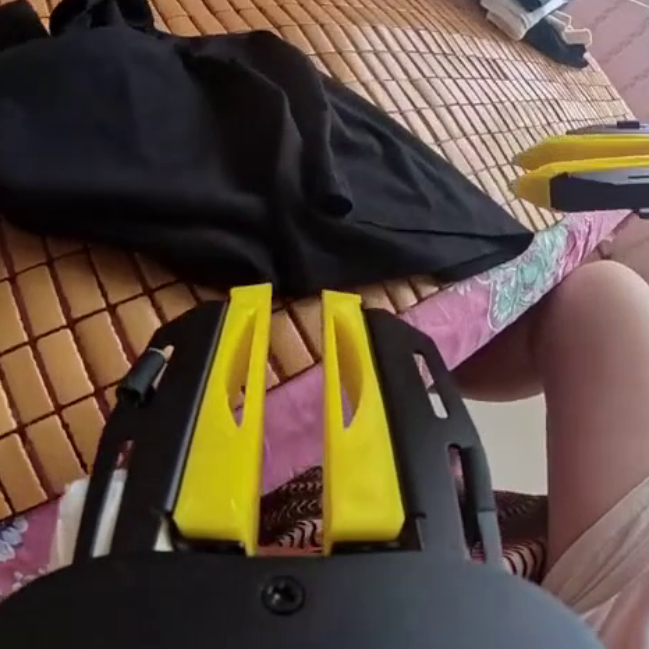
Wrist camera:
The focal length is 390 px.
Q: Now determine: the point at (436,9) or the point at (495,276), which is farther from the camera?
A: point at (436,9)
Q: Which lies at a shorter distance from the camera: the point at (602,327) or the point at (268,18)?
A: point at (268,18)
Q: Range to the point at (603,477) (inches)?
A: 10.8
Q: Depth estimate for the point at (31,192), please. Report lengths in inches.
A: 6.3
Q: Give me the direct distance from the point at (31,192) to the point at (495,276). Report lengths in inches.
A: 13.9
Q: If I'm looking through this camera, how far away is the point at (31,511) (inches)?
A: 6.2
